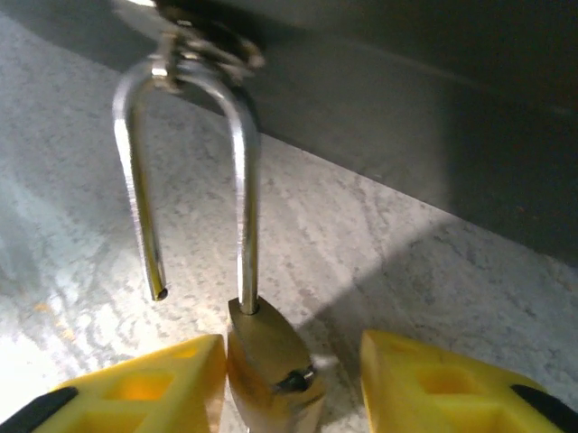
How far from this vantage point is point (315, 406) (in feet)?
0.250

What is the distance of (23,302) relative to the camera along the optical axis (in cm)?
12.3

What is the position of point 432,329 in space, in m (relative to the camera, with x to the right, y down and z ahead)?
(0.037, 0.030, 0.092)

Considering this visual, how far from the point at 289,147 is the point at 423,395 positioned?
0.074 metres

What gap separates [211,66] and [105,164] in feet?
0.287

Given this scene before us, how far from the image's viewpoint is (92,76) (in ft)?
0.419

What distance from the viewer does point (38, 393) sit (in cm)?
11.8

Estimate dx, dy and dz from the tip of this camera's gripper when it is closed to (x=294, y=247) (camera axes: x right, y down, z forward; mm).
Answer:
(0, -26, 10)

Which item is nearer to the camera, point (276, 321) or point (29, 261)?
point (276, 321)

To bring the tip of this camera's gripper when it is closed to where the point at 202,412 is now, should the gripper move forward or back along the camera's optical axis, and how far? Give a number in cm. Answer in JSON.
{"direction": "back", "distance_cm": 2.2}

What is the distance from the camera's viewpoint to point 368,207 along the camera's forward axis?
0.327 ft

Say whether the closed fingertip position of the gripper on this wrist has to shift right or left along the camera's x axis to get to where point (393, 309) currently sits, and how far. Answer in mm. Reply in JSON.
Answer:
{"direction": "right", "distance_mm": 27}

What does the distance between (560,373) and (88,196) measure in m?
0.148

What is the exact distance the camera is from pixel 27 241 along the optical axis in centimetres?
12.6

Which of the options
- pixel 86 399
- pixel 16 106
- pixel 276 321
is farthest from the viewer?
pixel 16 106

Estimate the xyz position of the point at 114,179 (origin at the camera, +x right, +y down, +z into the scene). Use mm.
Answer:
(-60, -13, 121)

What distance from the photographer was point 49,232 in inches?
4.89

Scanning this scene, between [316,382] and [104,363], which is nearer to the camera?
[316,382]

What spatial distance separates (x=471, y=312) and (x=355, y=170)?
4.8 cm

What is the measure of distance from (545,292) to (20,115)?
7.20 inches

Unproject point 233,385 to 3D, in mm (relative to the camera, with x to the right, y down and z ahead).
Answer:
(-14, 42, 87)

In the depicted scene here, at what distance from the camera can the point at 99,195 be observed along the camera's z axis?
121 millimetres

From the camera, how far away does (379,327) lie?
95mm

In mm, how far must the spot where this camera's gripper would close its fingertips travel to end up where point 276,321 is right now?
15

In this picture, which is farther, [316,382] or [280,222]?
[280,222]

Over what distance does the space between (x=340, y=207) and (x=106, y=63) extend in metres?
0.096

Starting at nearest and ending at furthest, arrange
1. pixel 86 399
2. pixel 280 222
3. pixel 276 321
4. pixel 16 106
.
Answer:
pixel 86 399, pixel 276 321, pixel 280 222, pixel 16 106
